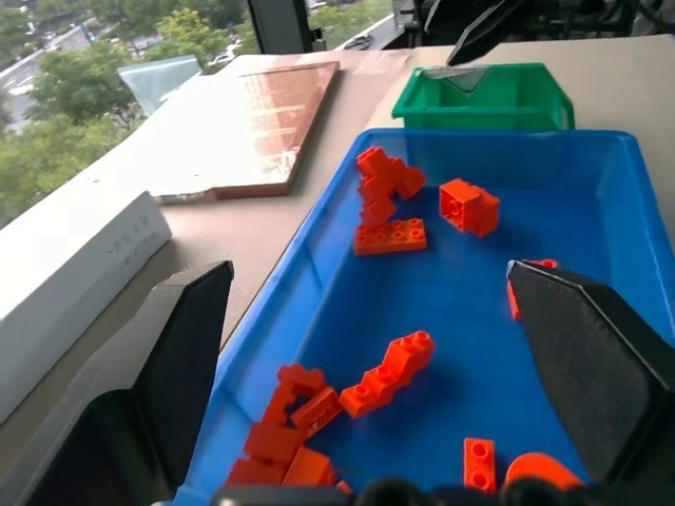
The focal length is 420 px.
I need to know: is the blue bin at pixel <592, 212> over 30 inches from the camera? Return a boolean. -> false
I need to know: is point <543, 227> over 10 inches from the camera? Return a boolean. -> true
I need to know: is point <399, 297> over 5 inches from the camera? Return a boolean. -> true
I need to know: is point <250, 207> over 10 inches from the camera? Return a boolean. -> true
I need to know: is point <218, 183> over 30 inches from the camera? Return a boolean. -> false
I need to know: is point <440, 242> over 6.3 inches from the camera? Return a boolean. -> true
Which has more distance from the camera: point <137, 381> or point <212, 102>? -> point <212, 102>
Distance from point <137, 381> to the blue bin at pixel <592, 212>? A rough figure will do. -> 14 inches
